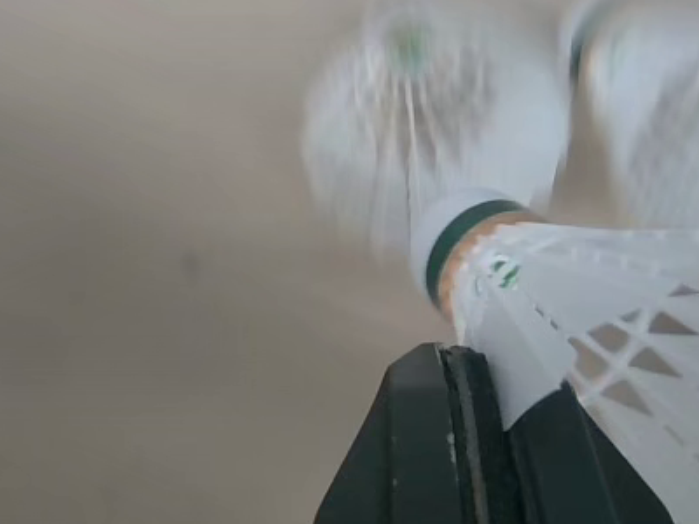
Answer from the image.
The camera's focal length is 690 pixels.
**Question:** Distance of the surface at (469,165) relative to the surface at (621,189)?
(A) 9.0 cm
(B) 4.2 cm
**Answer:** B

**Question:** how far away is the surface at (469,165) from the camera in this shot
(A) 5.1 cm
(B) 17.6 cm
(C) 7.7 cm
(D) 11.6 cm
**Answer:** B

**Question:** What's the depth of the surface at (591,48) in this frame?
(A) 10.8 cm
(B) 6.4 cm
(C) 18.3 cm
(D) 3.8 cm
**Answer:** C

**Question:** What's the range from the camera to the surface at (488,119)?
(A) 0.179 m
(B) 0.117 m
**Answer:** A

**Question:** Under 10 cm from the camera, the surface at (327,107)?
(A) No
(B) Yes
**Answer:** A

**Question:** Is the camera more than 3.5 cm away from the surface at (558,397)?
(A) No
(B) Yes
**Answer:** B

